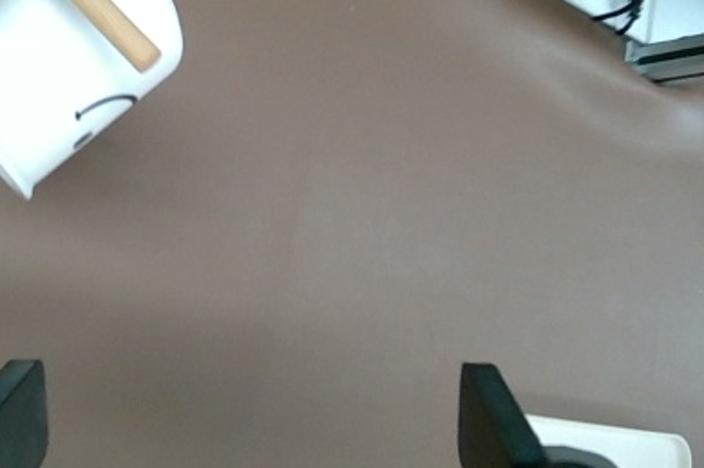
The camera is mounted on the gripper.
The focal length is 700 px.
Q: Which direction along each gripper axis, and how far, to get the fingertips on the white smiley mug @ (29, 64)? (in m)
A: Approximately 0.081 m to the left, 0.080 m up and 0.082 m forward.
